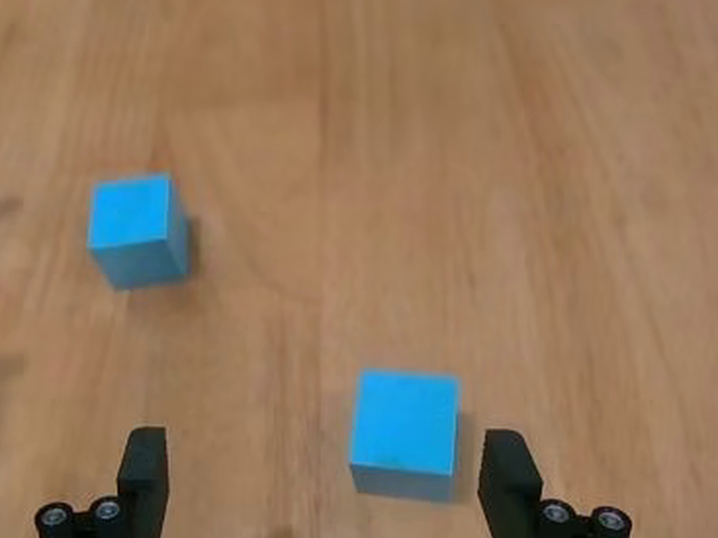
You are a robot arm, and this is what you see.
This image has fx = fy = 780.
Looking at this photo, what's the depth of the blue block? A rough figure will do. About 22 cm
How wide does the blue block measure? A rough figure will do. About 3 cm
